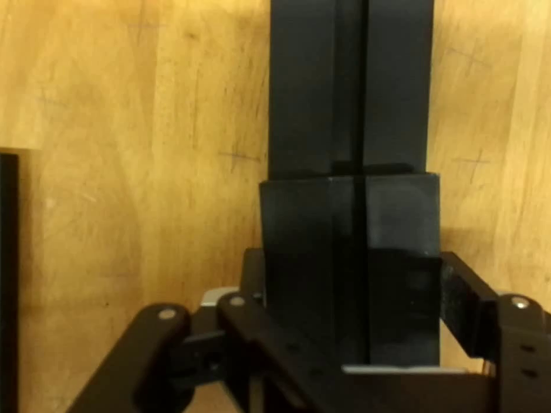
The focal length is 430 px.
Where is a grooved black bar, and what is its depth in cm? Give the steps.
Pixel: (401, 194)
Opposite edges: (368, 270), (440, 268)
Span in pixels = √((440 - 368)² + (270 - 268)²) = 72 px
Real span ≈ 2.5 cm
Distance from the camera = focal length · real span / span in pixels = 430 · 2.5 / 72 = 14.9 cm
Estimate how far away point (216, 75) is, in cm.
18.2
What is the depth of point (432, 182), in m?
0.147
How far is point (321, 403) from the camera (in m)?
0.076
